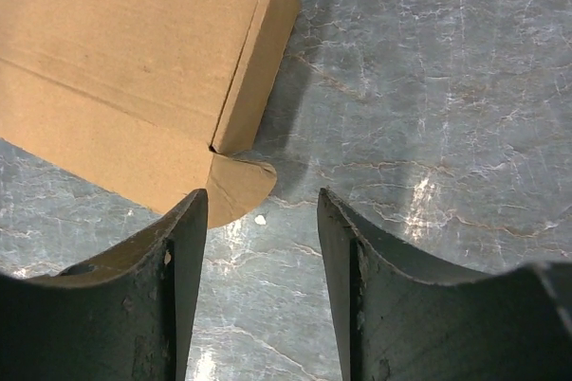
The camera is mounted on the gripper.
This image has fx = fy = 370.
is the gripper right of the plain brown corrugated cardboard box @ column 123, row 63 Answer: yes
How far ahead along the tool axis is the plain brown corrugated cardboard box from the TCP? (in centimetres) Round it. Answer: 8
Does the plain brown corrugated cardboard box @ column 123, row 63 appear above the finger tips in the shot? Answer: yes
